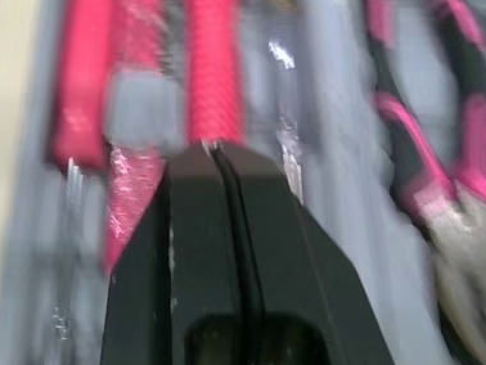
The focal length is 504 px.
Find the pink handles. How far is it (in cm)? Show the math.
Pixel: (212, 81)
Endpoints: (189, 57), (239, 55)
Apparent size = sqrt((239 - 189)^2 + (57 - 55)^2) = 50 px
Physical size ≈ 2.2 cm
Distance from the camera = focal length * physical size / apparent size = 504 * 2.2 / 50 = 22.2 cm
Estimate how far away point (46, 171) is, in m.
0.197
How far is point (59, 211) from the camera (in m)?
0.191
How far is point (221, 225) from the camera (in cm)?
6.6
